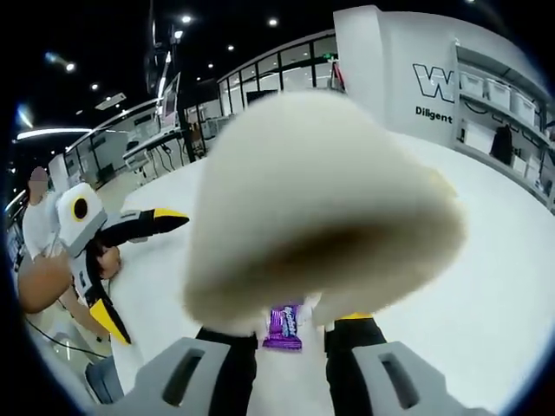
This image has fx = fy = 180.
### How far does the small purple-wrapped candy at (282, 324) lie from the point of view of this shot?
Roughly 4.6 in.

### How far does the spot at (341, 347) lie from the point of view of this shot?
Roughly 2.3 in.

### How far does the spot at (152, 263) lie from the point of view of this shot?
Roughly 7.3 in.

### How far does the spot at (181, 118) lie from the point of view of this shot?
Roughly 26.6 in.

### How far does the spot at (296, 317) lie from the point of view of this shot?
Roughly 4.9 in.

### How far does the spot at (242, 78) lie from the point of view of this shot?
Roughly 164.1 in.

